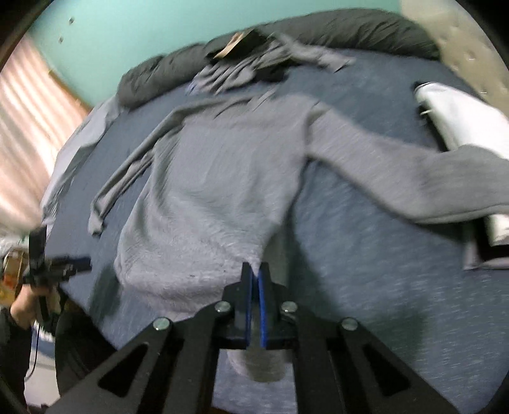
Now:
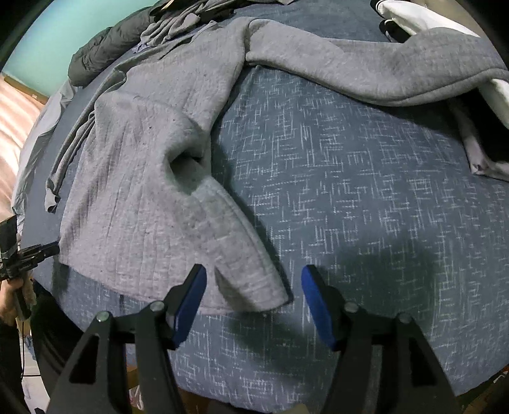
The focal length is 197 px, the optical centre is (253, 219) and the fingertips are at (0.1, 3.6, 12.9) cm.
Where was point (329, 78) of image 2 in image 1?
[375, 190]
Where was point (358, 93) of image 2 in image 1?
[393, 208]
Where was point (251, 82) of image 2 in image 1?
[312, 178]
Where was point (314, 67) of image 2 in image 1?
[364, 177]
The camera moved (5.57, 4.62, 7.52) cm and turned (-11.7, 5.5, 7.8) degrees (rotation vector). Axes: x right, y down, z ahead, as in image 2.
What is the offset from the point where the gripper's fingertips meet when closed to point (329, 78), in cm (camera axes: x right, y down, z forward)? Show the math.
Same point in image 1: (375, 190)
Lens distortion: too large to triangulate
Depth by eye: about 16.7 cm
Right of the camera: about 8.6 cm
Down from the camera: about -15.8 cm
From the fingertips = (right, down, depth) - fingertips = (8.6, -15.8, 16.7) - (0.1, 3.6, 12.9) = (8.5, -19.4, 3.8) cm
If I closed now, would that point be between the fingertips? no
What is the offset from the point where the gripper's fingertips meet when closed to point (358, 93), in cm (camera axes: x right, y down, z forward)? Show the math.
Same point in image 1: (393, 208)
Lens distortion: too large to triangulate
Depth by eye: about 15.3 cm
Right of the camera: about 11.0 cm
Down from the camera: about -13.2 cm
From the fingertips = (right, down, depth) - fingertips = (11.0, -13.2, 15.3) - (0.1, 3.6, 12.9) = (10.9, -16.8, 2.4) cm
If I closed now, would that point be between the fingertips? no
